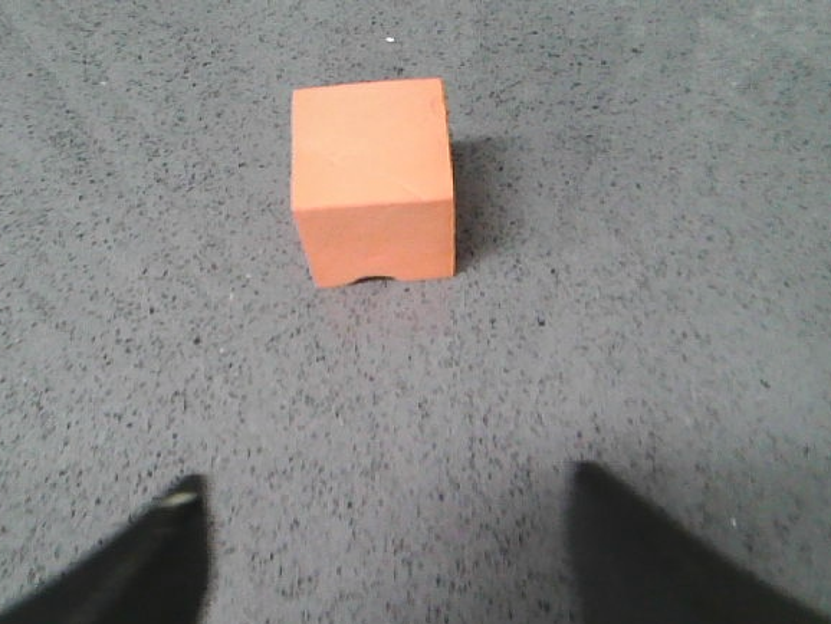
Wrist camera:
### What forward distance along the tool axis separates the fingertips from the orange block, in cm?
Approx. 16.9 cm.

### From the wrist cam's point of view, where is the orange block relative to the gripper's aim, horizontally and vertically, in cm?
The move is 0.9 cm left and 2.5 cm up.

